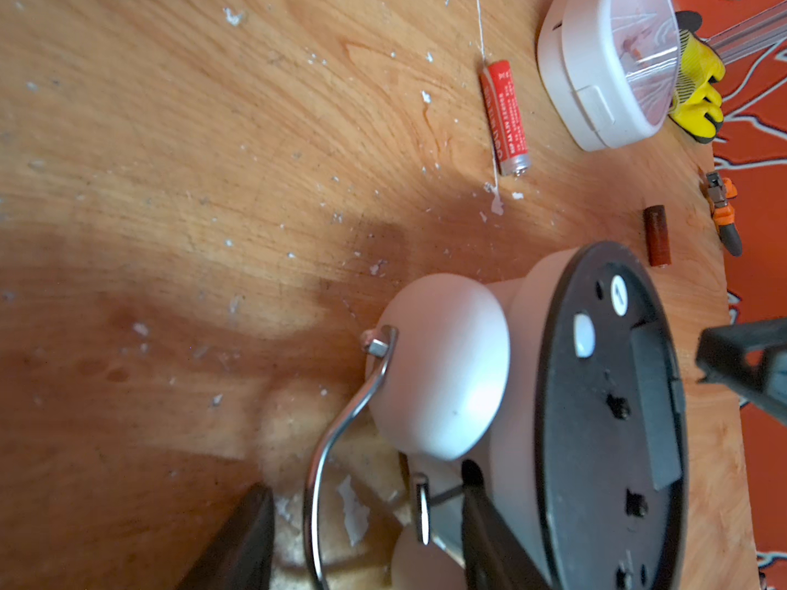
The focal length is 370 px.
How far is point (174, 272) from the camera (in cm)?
9.0
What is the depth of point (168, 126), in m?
0.092
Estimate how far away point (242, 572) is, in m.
0.077
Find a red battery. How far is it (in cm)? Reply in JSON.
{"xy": [498, 84], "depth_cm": 17.2}
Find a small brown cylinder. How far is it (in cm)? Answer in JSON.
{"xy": [658, 250], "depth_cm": 31.0}
